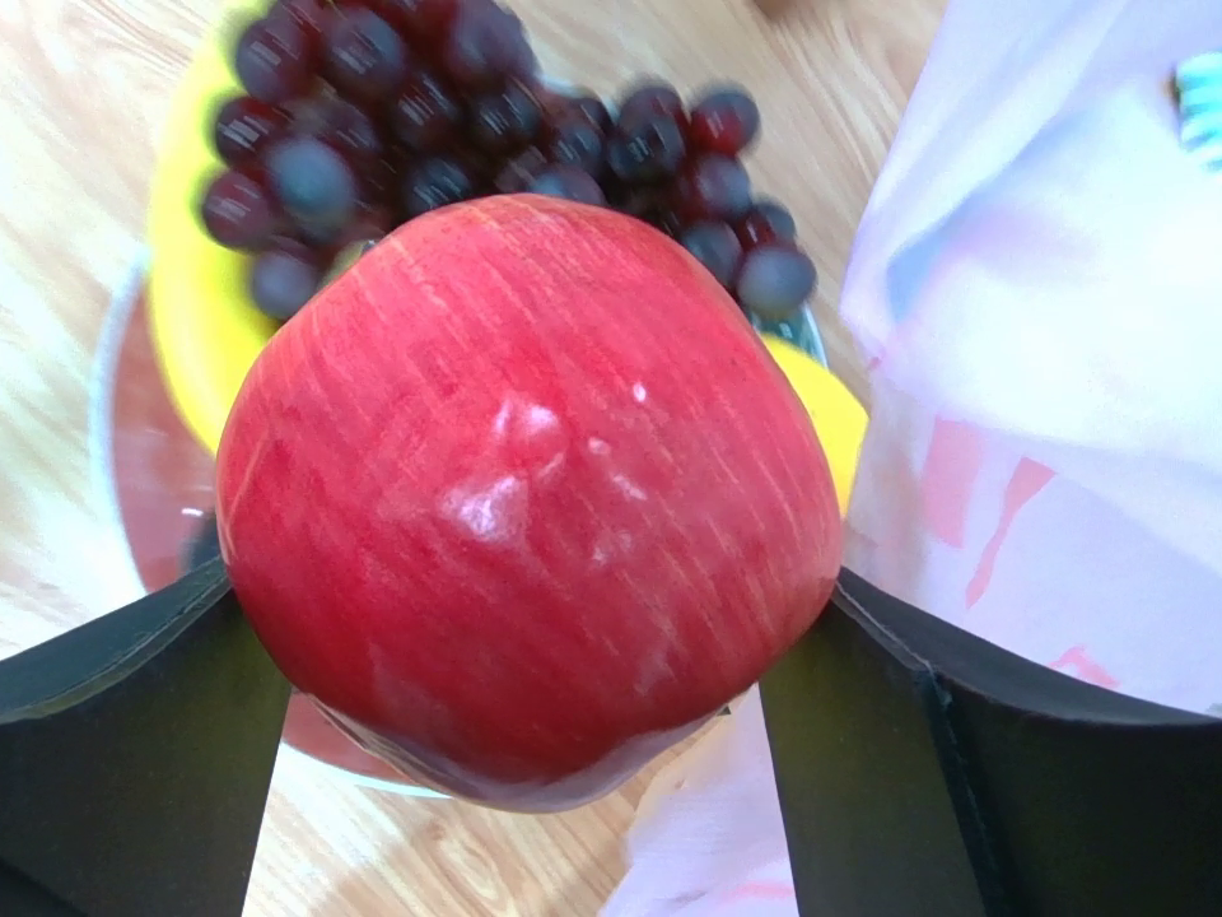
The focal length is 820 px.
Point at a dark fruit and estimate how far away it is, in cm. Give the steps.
Position in the image: (778, 269)
Endpoints: (764, 317), (788, 245)
Apparent span = √((788 - 764)² + (317 - 245)²) = 76 px
Real span ≈ 1.9 cm
Distance = focal length × real span / apparent span = 820 × 1.9 / 76 = 20.5 cm
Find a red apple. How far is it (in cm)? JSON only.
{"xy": [528, 501], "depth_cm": 8.6}
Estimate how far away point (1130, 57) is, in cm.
29.8
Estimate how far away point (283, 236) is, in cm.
20.3
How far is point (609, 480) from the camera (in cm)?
8.7
